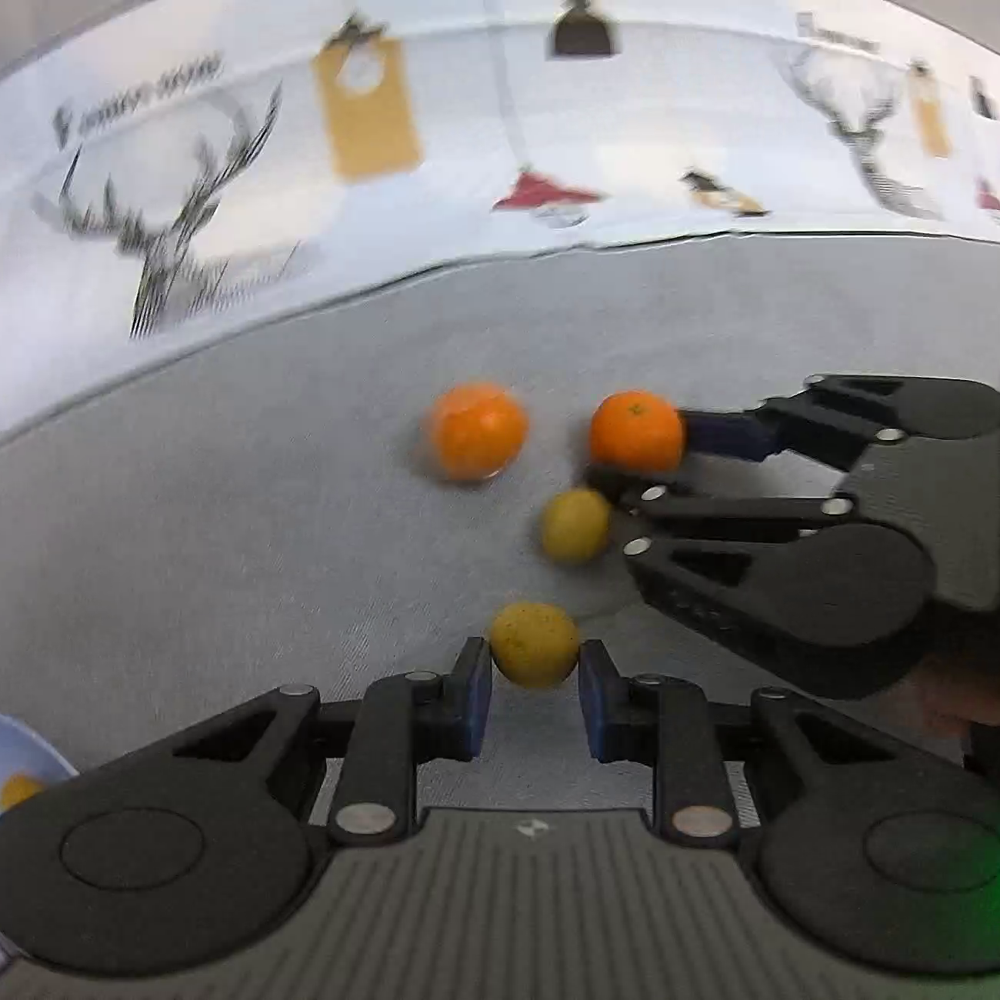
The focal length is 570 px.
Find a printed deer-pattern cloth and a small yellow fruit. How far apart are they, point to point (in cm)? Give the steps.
Printed deer-pattern cloth: at (137, 210), depth ≈ 27.5 cm
Small yellow fruit: at (535, 640), depth ≈ 14.4 cm
Offset across the image ≈ 36.0 cm
Depth offset = 27.5 - 14.4 = 13.1 cm
Distance = sqrt(offset across the image^2 + depth offset^2) = sqrt(36.0^2 + 13.1^2) = 38.3 cm
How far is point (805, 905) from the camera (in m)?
0.04
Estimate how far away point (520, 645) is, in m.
0.14
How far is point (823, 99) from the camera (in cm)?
38.4
